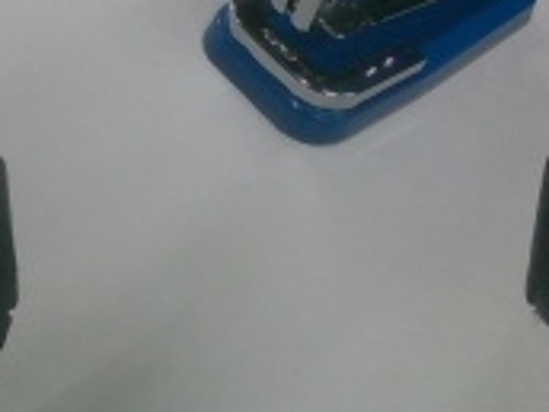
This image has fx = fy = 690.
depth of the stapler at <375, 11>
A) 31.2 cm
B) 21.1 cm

B

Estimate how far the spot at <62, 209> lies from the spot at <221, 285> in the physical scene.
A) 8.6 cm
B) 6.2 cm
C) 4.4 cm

C

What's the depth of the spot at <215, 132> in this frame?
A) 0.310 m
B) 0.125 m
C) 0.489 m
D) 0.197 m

D

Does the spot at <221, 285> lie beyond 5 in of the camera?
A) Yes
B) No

A

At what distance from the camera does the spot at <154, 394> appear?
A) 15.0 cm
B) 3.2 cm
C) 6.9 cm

A

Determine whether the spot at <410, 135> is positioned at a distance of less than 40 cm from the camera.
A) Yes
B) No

A

